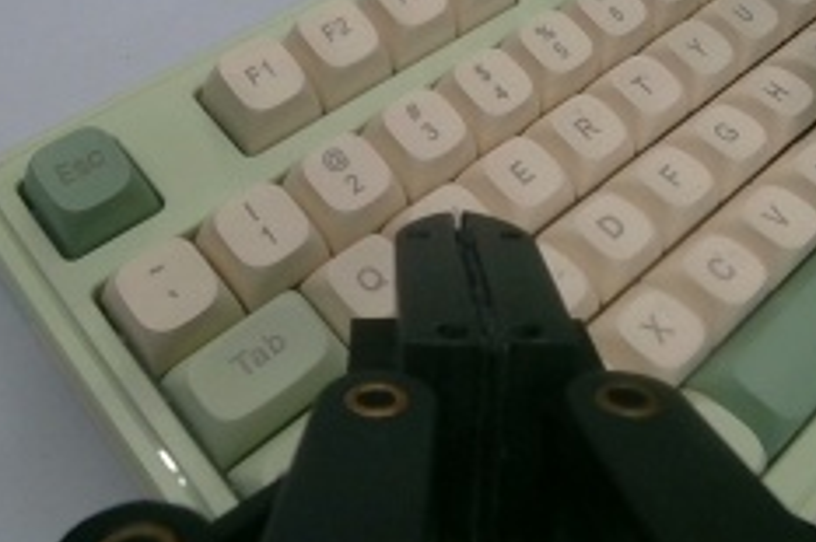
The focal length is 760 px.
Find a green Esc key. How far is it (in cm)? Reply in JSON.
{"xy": [85, 190], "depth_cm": 13.0}
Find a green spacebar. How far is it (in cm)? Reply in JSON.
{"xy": [772, 372], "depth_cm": 13.1}
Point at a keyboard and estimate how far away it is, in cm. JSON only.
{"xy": [583, 71], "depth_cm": 16.2}
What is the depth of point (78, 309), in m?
0.129
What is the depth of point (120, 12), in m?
0.208
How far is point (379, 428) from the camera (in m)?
0.066
